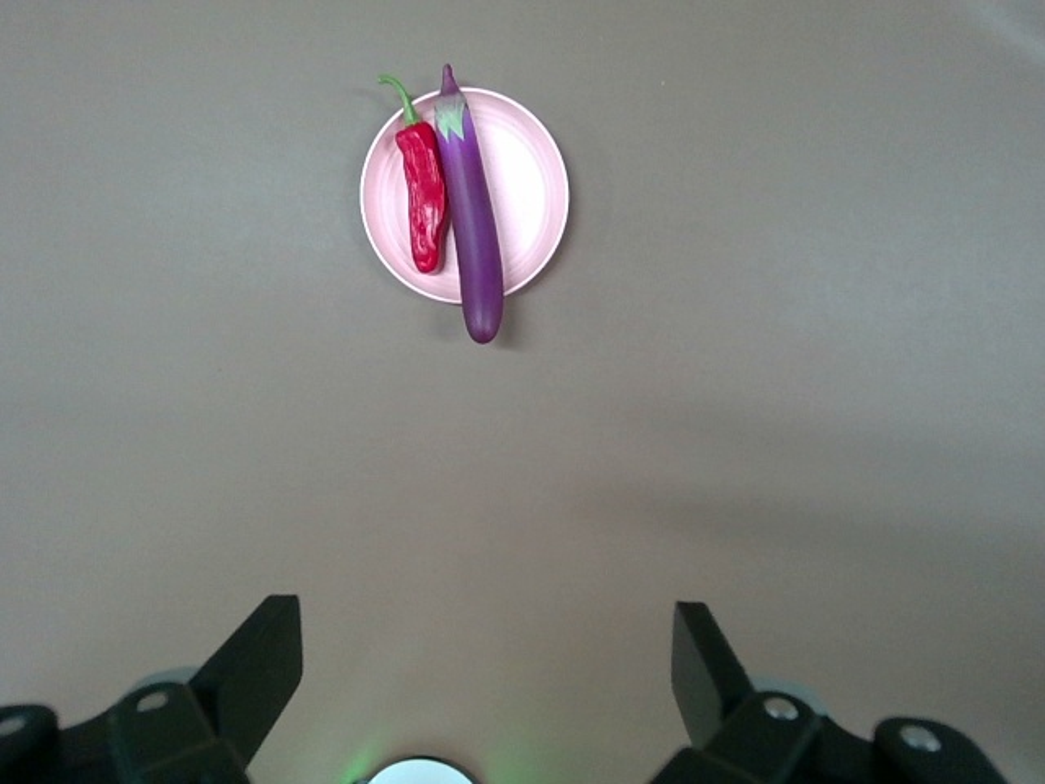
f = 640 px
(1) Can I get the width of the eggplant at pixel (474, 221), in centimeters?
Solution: 3.7 centimeters
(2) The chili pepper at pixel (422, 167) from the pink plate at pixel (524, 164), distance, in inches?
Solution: 4.0 inches
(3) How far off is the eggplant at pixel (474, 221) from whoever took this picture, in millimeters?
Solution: 571 millimeters
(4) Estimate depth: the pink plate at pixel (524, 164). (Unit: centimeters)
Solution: 61.1 centimeters
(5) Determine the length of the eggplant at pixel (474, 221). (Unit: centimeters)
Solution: 25.6 centimeters
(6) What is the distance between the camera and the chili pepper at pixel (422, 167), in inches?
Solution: 22.8 inches
